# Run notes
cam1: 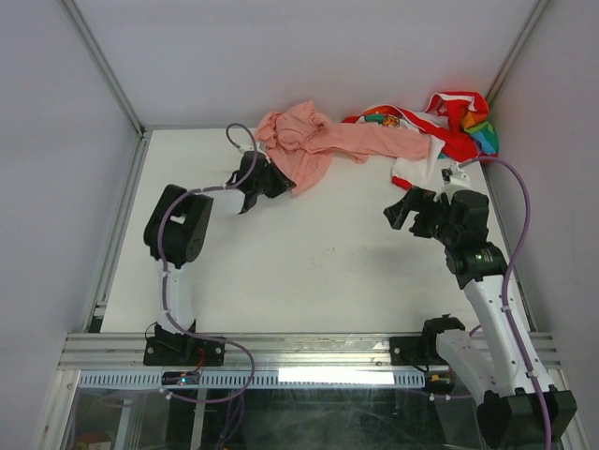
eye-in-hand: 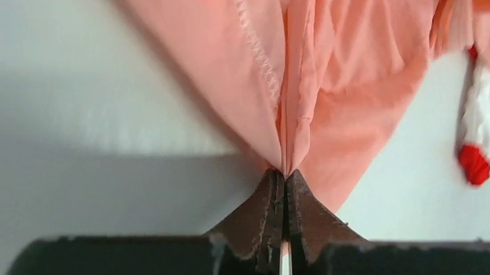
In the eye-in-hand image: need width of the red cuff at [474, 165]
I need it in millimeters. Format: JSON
{"answer_mm": 27}
